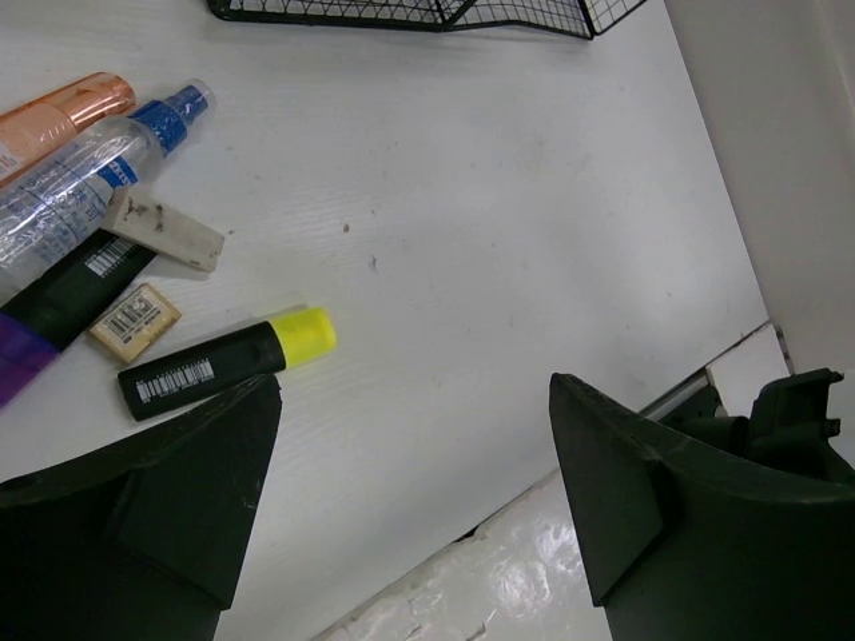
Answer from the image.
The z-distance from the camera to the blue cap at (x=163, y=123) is 24.7 centimetres.
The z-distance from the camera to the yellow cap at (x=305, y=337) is 27.6 centimetres.
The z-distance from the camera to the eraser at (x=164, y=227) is 23.6 centimetres.
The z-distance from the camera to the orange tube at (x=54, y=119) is 23.1 centimetres.
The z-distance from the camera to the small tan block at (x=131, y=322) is 23.1 centimetres.
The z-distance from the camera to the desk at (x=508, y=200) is 41.4 centimetres.
